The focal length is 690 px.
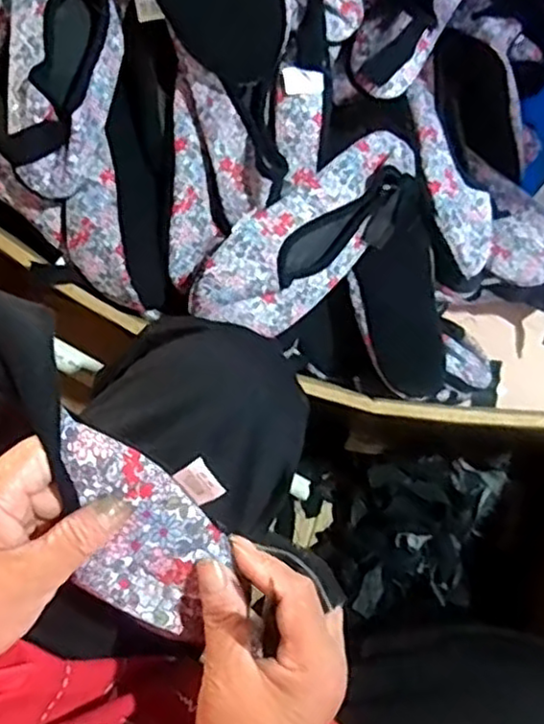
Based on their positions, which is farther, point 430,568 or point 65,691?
point 430,568

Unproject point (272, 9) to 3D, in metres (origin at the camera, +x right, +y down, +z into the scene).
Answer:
(-0.001, -0.274, 0.568)

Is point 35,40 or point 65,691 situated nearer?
point 65,691

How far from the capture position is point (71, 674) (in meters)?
0.387

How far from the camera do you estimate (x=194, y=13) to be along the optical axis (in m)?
0.582

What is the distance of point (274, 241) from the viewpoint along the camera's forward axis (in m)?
0.618

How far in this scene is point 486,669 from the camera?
1.610ft

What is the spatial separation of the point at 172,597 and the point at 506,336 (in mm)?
700

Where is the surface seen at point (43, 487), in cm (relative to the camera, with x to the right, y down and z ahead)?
(-11.1, 6.1, 32.7)

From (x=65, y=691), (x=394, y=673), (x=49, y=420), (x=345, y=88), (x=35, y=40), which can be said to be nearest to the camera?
(x=49, y=420)

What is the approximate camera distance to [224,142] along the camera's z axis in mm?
620

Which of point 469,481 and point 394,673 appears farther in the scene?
point 469,481

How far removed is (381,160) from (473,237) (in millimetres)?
121

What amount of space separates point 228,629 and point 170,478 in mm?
78

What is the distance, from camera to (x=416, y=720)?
1.574ft

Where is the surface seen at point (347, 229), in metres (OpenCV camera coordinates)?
(0.068, -0.119, 0.651)

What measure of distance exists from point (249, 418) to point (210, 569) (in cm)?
11.8

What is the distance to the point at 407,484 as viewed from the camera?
76.5cm

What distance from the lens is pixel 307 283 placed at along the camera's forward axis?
0.646m

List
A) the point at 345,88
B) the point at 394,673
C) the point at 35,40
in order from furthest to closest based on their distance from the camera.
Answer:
the point at 345,88 > the point at 35,40 > the point at 394,673

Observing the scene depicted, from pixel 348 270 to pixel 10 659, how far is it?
1.467ft

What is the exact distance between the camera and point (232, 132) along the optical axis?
0.624 m

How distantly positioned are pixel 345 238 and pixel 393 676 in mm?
375
